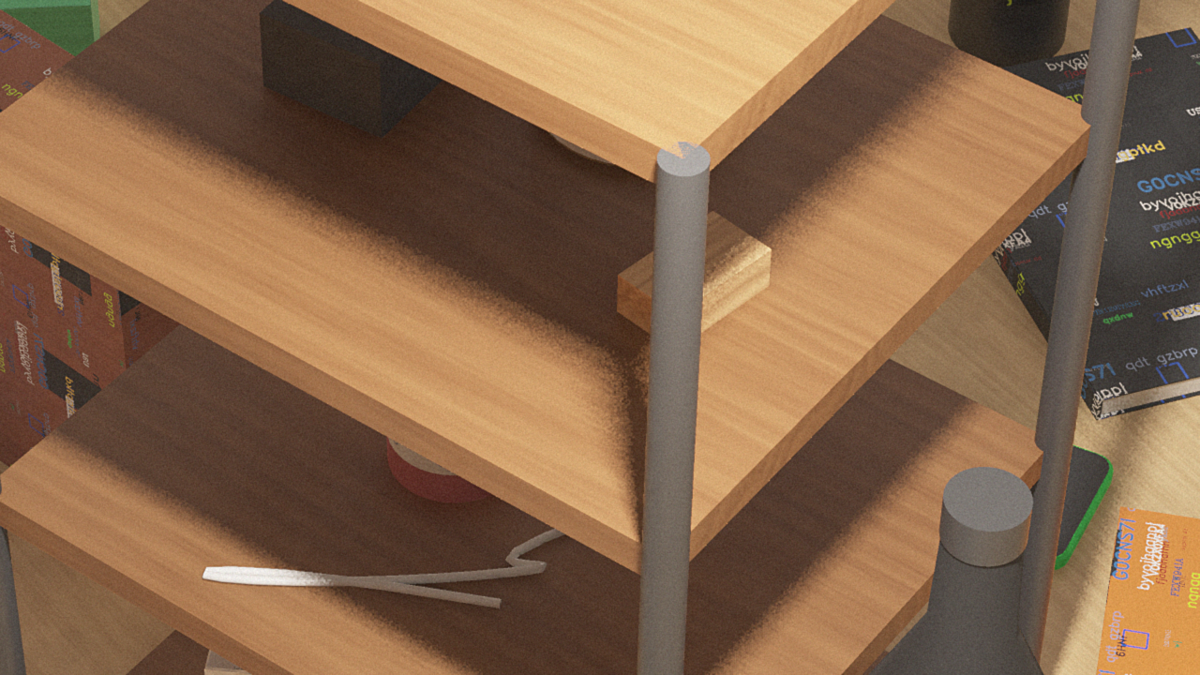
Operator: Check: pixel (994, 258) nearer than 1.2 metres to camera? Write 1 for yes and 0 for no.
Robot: 0
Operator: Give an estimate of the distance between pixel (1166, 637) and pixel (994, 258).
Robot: 0.26 metres
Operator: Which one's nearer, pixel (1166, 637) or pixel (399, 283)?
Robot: Pixel (399, 283)
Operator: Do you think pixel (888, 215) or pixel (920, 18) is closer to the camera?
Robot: Pixel (888, 215)
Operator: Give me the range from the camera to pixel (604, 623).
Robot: 1.37 metres
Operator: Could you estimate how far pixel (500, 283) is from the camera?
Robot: 1.25 metres
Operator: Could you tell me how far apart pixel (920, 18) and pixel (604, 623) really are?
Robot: 0.63 metres
